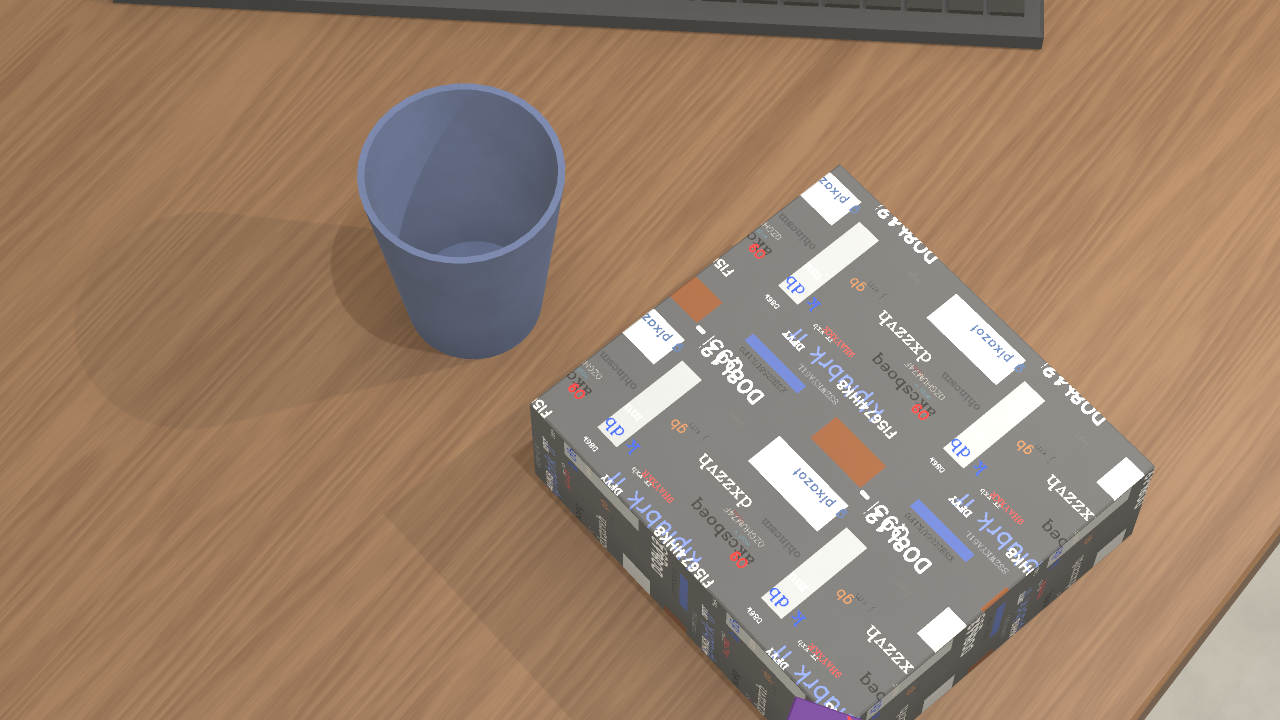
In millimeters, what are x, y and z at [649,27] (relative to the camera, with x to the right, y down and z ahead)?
(4, -155, 1442)

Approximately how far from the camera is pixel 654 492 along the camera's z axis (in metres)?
1.262

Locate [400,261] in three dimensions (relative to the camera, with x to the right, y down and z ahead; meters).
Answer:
(-0.099, -0.041, 1.284)

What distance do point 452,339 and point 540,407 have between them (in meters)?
0.084

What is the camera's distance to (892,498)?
49.64 inches

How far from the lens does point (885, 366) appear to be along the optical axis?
1.288 m

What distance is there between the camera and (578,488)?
1302 millimetres

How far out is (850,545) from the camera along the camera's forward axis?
1252 mm

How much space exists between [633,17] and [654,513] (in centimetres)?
28.4

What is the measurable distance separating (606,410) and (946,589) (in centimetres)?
15.8

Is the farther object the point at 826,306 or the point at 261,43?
the point at 261,43

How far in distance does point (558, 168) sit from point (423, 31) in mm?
192

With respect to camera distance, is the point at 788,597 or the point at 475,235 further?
the point at 475,235

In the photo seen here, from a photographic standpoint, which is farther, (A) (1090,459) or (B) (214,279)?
(B) (214,279)

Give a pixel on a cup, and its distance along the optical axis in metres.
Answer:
[465,204], 1.368 metres

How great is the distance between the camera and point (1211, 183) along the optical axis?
4.621 ft

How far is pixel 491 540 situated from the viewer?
52.34 inches

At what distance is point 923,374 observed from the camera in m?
1.286
